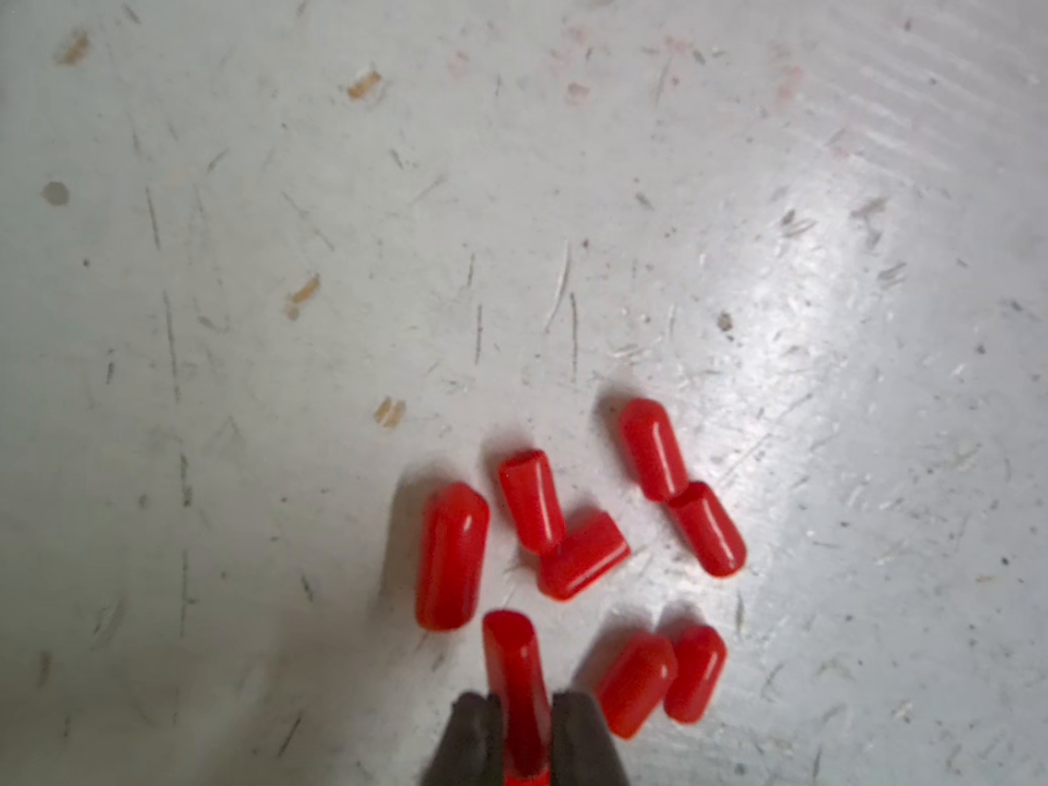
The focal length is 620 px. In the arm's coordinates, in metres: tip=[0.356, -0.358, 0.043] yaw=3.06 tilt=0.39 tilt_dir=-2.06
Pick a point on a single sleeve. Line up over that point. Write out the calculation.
Single sleeve: at (515, 665)
Going straight down, the gripper lands at: (511, 661)
Gap right in the picture: about 0.001 m
Gap up in the picture: about -0.001 m
Picture right, in the arm's axes = (cos(yaw), sin(yaw)) = (cos(3.06), sin(3.06)) = (-0.997, 0.082)
Picture up, in the arm's axes = (-sin(yaw), cos(yaw)) = (-0.082, -0.997)
Move = gap right * picture right + gap up * picture up = 0.001 * (-0.997, 0.082) + (-0.001) * (-0.082, -0.997) = (-0.001, 0.001) m
Goal = tip + move = (0.356, -0.358) + (-0.001, 0.001) = (0.355, -0.357) m
Distance to move = sqrt((-0.001)^2 + 0.001^2) = 0.001 m
Lined up already (within 0.02 m)? 0.001 < 0.02, so yes
